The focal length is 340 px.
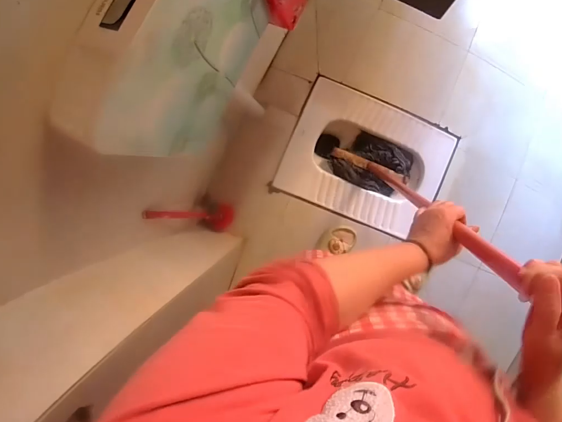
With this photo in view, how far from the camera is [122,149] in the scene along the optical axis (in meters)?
0.427

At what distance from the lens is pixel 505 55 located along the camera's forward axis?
1.132 m

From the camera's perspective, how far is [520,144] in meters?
1.145

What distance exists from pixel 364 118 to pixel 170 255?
2.839ft

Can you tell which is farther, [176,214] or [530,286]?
[176,214]

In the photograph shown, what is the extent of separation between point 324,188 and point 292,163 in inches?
5.99

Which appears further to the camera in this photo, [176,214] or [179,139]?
[176,214]

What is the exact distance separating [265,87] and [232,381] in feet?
4.078

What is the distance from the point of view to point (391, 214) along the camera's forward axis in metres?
1.257

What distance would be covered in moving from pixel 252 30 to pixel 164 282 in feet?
1.801

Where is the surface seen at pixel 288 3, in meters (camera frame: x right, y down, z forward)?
(-0.005, -0.458, 0.662)

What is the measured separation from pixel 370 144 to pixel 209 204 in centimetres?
65.9

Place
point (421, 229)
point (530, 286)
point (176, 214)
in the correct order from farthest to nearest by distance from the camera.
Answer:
1. point (176, 214)
2. point (421, 229)
3. point (530, 286)

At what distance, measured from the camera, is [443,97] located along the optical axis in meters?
1.197

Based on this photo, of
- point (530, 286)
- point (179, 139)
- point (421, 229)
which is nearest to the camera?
point (530, 286)

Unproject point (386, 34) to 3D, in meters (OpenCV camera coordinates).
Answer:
(0.396, -0.723, 1.209)

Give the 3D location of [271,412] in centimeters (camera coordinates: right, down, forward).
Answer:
(-0.9, 9.9, 15.0)

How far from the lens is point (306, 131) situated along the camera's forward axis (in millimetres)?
1263

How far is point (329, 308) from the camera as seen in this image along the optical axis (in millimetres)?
309

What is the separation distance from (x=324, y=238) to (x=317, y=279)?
3.212ft

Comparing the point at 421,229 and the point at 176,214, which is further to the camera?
the point at 176,214

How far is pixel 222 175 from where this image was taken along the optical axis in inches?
51.44

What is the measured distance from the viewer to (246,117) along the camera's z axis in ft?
4.022
